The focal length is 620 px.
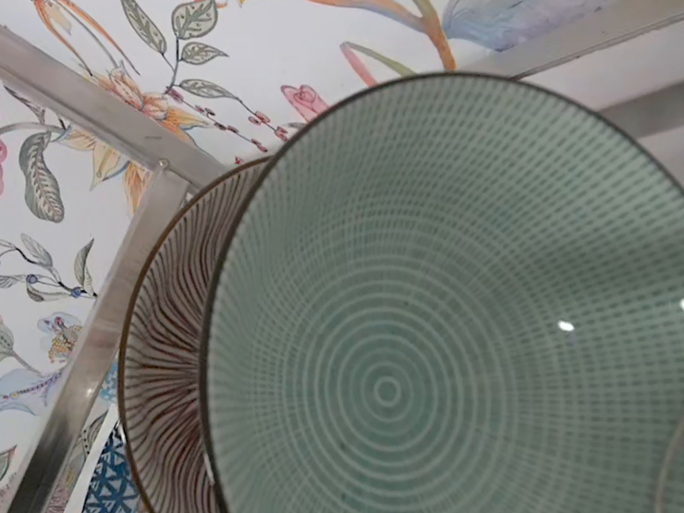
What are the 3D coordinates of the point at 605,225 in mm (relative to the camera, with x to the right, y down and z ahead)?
(54, -6, 151)

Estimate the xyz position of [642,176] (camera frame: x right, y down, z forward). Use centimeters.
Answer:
(5.9, -1.5, 14.5)

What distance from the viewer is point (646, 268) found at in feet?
0.496

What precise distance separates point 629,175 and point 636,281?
2.2 cm

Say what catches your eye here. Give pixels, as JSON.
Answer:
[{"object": "pale green bowl", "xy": [442, 395]}, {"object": "pink radial-lined bowl", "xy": [166, 395]}]

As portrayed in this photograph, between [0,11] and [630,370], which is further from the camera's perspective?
[0,11]

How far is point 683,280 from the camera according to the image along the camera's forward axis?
0.488 ft

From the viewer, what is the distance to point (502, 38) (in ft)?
1.329

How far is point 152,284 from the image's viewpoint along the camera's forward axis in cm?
14.4

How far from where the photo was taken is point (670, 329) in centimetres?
15.0

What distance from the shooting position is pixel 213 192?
0.491 feet

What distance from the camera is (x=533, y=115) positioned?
0.459 feet

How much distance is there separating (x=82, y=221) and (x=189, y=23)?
1.068ft

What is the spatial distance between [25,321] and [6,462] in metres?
0.165

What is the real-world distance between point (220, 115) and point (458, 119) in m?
0.557

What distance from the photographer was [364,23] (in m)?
0.442
